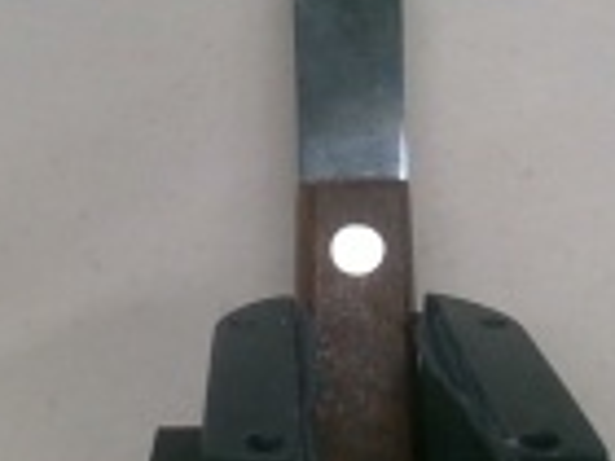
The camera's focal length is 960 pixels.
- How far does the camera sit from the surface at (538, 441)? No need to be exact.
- 7 cm.
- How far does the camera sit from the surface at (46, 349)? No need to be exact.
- 12 cm.
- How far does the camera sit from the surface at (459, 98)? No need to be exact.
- 13 cm.
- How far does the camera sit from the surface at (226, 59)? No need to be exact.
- 13 cm.
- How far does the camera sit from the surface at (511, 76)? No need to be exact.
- 14 cm.
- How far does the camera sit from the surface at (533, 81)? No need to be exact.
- 14 cm.
